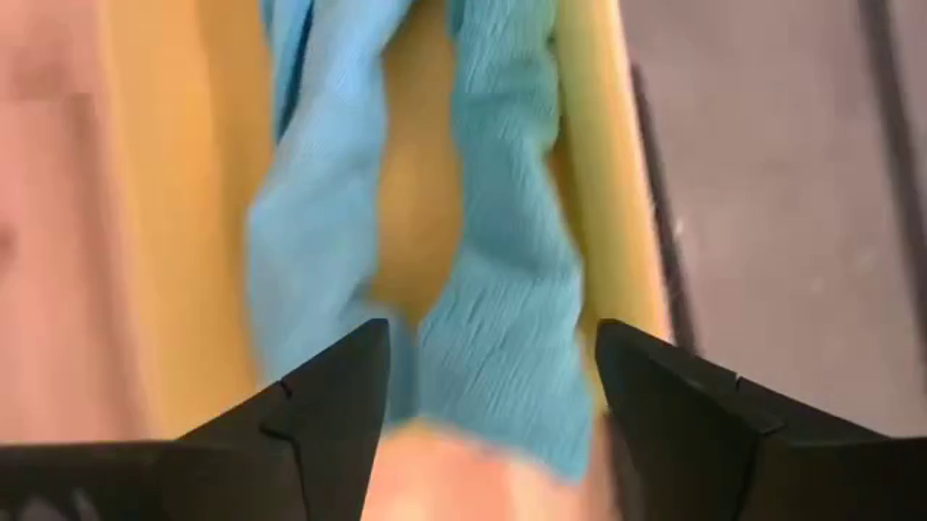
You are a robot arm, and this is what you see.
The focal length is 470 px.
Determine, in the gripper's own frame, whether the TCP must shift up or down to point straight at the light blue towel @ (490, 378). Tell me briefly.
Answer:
It's down in the gripper's frame.
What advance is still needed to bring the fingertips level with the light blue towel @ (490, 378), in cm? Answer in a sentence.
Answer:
In the pointing direction, the distance still to close between the jaws and the light blue towel @ (490, 378) is 3.1 centimeters.
